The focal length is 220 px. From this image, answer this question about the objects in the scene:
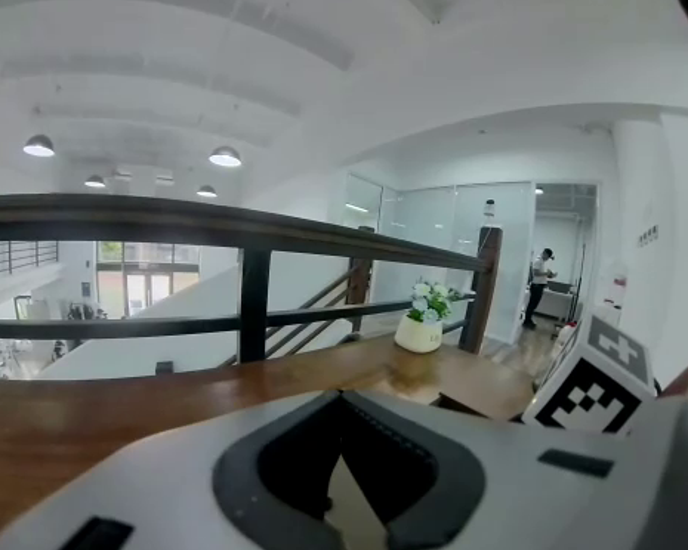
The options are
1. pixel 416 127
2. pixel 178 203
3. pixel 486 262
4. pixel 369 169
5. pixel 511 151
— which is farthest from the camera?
pixel 369 169

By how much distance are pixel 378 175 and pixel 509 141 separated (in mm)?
2339

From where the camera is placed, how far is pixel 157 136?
12.005ft

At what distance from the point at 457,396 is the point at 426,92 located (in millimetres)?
2602

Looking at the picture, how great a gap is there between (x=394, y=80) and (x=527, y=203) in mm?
2438

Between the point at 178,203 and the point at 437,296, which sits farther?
the point at 437,296

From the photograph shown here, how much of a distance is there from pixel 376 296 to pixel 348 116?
341.8cm

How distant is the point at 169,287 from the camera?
5913 millimetres

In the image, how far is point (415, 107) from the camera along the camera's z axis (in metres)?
1.94

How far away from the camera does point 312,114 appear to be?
3436mm

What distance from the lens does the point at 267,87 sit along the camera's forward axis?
3.08 meters

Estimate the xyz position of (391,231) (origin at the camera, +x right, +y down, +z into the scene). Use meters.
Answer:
(0.995, -0.919, 4.623)

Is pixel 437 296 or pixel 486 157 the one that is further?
pixel 486 157

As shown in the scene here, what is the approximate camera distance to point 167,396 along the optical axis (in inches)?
9.69

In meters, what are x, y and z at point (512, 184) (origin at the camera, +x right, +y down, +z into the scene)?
(2.546, -1.382, 2.831)

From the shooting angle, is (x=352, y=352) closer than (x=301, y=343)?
Yes

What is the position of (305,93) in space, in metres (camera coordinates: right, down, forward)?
(-0.637, -3.194, 3.291)

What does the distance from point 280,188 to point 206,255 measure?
3.46 m

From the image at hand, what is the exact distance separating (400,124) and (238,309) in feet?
8.14

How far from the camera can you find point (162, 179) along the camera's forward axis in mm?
4473

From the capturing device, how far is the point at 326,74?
2.81 m

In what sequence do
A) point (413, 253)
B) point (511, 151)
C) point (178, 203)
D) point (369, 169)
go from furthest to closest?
1. point (369, 169)
2. point (511, 151)
3. point (413, 253)
4. point (178, 203)

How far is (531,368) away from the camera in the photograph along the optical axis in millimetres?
2124
